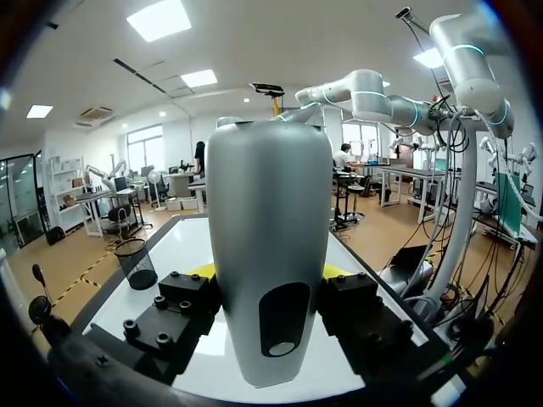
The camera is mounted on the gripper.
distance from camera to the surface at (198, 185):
1.78 m
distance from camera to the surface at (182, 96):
3.24 m
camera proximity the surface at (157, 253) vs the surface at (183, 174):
The surface at (157, 253)
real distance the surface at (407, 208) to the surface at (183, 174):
4.90 m
